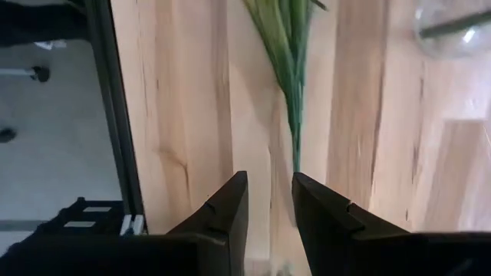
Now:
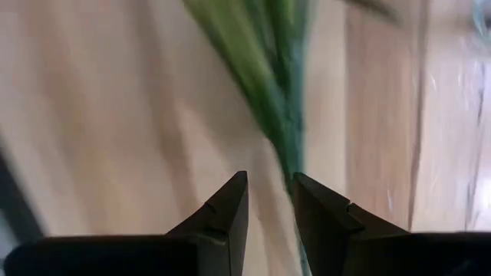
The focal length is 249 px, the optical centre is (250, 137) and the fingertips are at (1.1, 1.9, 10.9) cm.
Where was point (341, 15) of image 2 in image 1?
[334, 16]
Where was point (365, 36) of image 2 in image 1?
[348, 33]
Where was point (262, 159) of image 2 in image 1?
[277, 105]
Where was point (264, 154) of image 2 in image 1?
[279, 102]
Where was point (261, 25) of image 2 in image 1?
[286, 17]
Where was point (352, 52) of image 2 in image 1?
[339, 40]
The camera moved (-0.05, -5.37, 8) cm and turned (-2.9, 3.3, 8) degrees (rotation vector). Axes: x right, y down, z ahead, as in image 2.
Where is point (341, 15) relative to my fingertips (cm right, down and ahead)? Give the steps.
Match in image 1: (334, 16)
Lens distortion: small
Without the rotation = (334, 16) rotated by (2.9, -3.3, -8) degrees = (302, -8)
Parallax in x = 302 - 341 = -39 px
Pixels from centre = 302 - 250 = 52 px
Depth = (focal length · move right - pixels from centre · move ahead) / parallax = (249 · (-0.05) - 52 · 8) / (-39) = (-12.45 - 416) / (-39) = -428.45 / (-39) = 11.0 cm
Right of the camera = (x - centre x) · depth / focal length = (341 - 250) · 11.0 / 249 = 4.0 cm
Down from the camera = (y - centre y) · depth / focal length = (15 - 137) · 11.0 / 249 = -5.4 cm
From the fingertips = (right, down, depth) - fingertips = (4.0, -5.4, 11.0) - (1.1, 1.9, 10.9) = (2.9, -7.3, 0.1) cm
Would closing now pinch that exact spot? no
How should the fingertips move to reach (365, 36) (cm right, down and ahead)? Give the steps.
Match in image 1: (348, 33)
Lens distortion: small
Without the rotation = (348, 33) rotated by (2.9, -3.3, -8) degrees = (318, 8)
Parallax in x = 318 - 365 = -47 px
Pixels from centre = 318 - 250 = 68 px
Depth = (focal length · move right - pixels from centre · move ahead) / parallax = (249 · (-0.05) - 68 · 8) / (-47) = (-12.45 - 544) / (-47) = -556.45 / (-47) = 11.8 cm
Right of the camera = (x - centre x) · depth / focal length = (365 - 250) · 11.8 / 249 = 5.4 cm
Down from the camera = (y - centre y) · depth / focal length = (36 - 137) · 11.8 / 249 = -4.8 cm
From the fingertips = (right, down, depth) - fingertips = (5.4, -4.8, 11.8) - (1.1, 1.9, 10.9) = (4.3, -6.7, 0.9) cm
Would closing now pinch that exact spot? no
